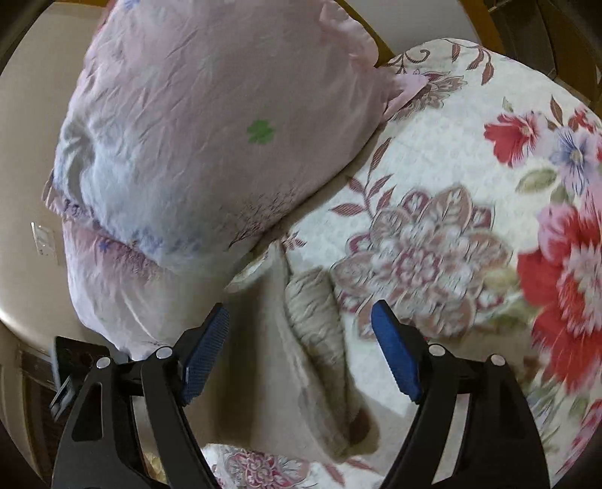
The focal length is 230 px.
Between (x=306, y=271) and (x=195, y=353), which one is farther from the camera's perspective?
(x=306, y=271)

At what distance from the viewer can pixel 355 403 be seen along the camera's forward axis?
146 mm

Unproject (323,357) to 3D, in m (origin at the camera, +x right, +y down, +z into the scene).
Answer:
(0.018, 0.092, 0.173)

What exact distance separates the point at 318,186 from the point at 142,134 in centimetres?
18.5

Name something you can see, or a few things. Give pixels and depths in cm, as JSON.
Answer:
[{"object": "beige garment", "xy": [320, 339], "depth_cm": 18.0}, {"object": "floral bedspread", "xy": [433, 181], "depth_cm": 16.3}, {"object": "pink pillow", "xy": [196, 124], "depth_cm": 15.4}]

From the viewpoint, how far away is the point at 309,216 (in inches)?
10.12

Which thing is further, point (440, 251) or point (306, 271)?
point (306, 271)

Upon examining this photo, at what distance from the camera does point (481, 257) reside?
120 mm

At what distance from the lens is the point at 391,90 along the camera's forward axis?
207mm

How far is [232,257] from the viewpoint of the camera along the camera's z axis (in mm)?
309

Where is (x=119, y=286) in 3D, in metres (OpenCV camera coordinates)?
(-0.315, 0.073, 0.307)

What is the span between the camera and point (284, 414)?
0.573 feet

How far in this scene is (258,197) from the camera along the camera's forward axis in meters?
0.231

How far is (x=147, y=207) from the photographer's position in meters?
0.201

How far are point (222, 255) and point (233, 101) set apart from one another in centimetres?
19.8

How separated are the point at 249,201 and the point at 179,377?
189mm

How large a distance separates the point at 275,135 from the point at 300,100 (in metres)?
0.038

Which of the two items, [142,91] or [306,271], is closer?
[142,91]
